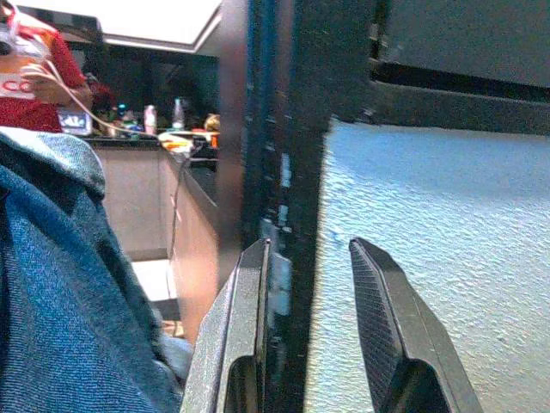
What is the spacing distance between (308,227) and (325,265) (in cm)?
2.8

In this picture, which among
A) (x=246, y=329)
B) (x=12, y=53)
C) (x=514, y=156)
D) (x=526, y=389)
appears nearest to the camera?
(x=246, y=329)

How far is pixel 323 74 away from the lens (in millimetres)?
179

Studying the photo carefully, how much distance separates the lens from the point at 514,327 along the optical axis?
30.1 cm

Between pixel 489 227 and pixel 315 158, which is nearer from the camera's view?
pixel 315 158

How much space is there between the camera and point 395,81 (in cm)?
20.4

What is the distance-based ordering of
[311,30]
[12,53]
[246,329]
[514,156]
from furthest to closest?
[12,53] → [514,156] → [311,30] → [246,329]

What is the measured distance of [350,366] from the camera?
0.767 ft

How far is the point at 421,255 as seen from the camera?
0.784 feet

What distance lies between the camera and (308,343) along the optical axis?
21.7cm

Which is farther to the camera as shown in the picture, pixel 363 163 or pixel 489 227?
pixel 489 227

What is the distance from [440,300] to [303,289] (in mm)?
117

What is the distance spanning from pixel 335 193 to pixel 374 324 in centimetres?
12.3

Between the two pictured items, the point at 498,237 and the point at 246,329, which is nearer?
the point at 246,329

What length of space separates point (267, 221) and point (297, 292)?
4.5 centimetres

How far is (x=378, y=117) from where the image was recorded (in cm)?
19.8

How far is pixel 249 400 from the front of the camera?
7.0 cm

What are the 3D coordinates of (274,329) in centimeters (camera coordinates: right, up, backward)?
(-0.2, -7.7, -21.0)

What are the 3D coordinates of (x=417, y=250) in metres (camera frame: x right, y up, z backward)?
(0.094, -0.033, -0.236)

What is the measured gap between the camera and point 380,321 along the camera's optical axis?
80mm

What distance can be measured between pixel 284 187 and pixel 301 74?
0.190 feet

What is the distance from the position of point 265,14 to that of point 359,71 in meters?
0.058

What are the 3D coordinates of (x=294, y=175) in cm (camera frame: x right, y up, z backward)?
(0.9, 1.4, -18.8)
